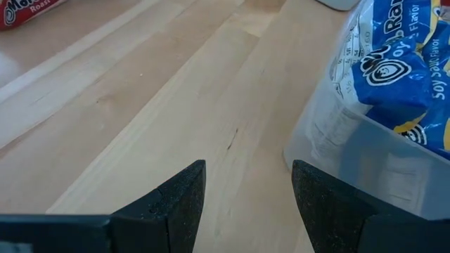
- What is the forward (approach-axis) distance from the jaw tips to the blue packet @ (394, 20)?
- 1.6 inches forward.
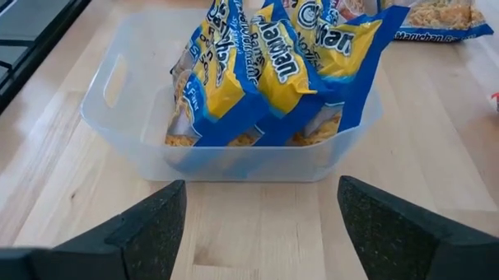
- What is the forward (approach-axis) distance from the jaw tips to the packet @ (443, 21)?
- 10.3 inches forward.
